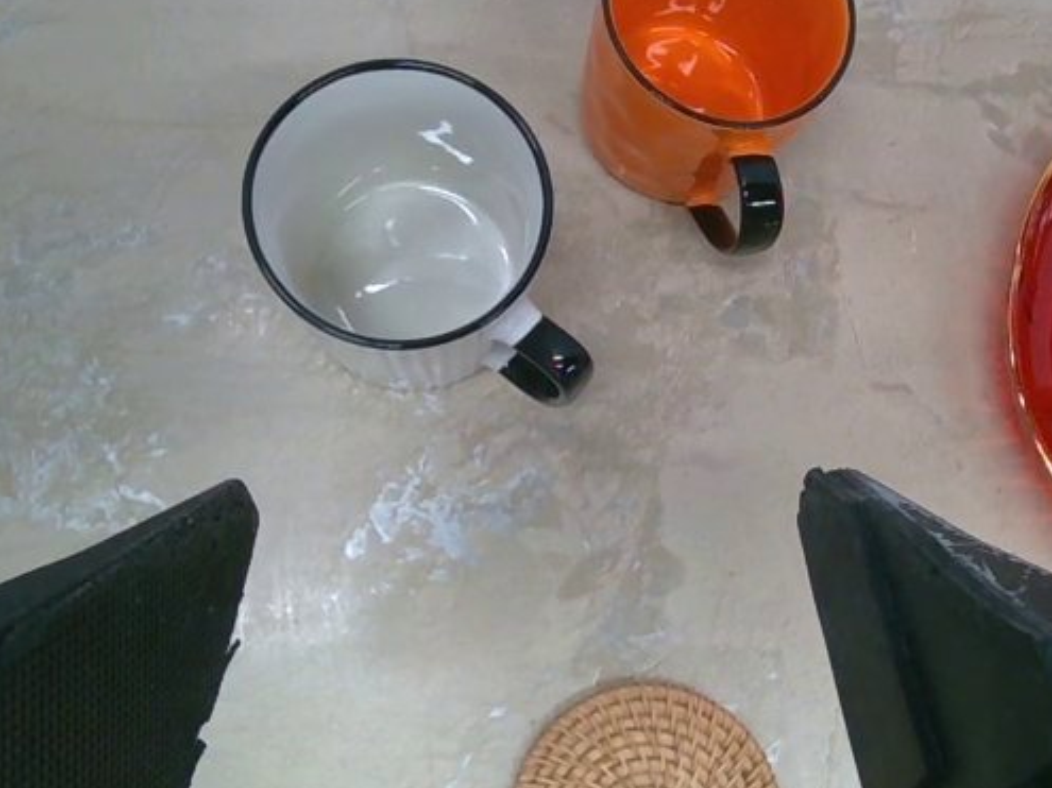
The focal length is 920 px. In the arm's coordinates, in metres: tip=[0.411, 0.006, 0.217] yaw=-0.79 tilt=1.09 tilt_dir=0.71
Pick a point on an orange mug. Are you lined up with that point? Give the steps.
Orange mug: pixel (723, 35)
Spot straight below the gripper: (497, 536)
Offset right in the picture ≈ 0.088 m
Offset up in the picture ≈ 0.203 m
Picture right, in the arm's axes = (cos(yaw), sin(yaw)) = (cos(-0.79), sin(-0.79)) = (0.704, -0.710)
Picture up, in the arm's axes = (-sin(yaw), cos(yaw)) = (0.710, 0.704)
Move = offset right · picture right + offset up · picture up = 0.088 · (0.704, -0.710) + 0.203 · (0.710, 0.704) = (0.206, 0.080) m
New position = tip + move = (0.411, 0.006) + (0.206, 0.080) = (0.617, 0.086) m
Length of the move = √(0.206² + 0.080²) = 0.221 m
Lined up (within 0.02 m)? 0.221 ≥ 0.02, so no
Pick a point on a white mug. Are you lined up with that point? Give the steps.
White mug: pixel (398, 177)
Spot straight below the gripper: (497, 536)
Offset right in the picture ≈ -0.041 m
Offset up in the picture ≈ 0.131 m
Picture right, in the arm's axes = (cos(yaw), sin(yaw)) = (cos(-0.79), sin(-0.79)) = (0.704, -0.710)
Picture up, in the arm's axes = (-sin(yaw), cos(yaw)) = (0.710, 0.704)
Move = offset right · picture right + offset up · picture up = -0.041 · (0.704, -0.710) + 0.131 · (0.710, 0.704) = (0.064, 0.121) m
New position = tip + move = (0.411, 0.006) + (0.064, 0.121) = (0.475, 0.127) m
Length of the move = √(0.064² + 0.121²) = 0.137 m
Lined up (within 0.02 m)? 0.137 ≥ 0.02, so no
